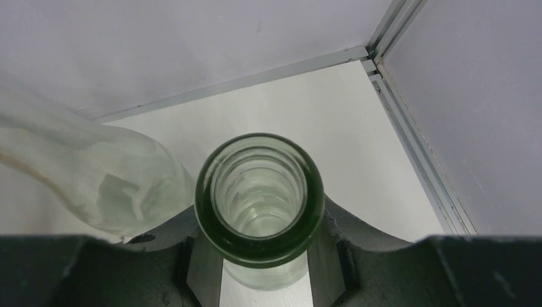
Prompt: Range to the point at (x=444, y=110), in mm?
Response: roughly 397 millimetres

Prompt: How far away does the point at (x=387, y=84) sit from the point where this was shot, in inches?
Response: roughly 18.3 inches

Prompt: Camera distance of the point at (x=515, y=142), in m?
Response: roughly 0.317 metres

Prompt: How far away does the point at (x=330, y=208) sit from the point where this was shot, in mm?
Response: roughly 102 millimetres

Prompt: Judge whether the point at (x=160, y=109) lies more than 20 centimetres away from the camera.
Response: yes

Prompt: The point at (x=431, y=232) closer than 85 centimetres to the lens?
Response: yes

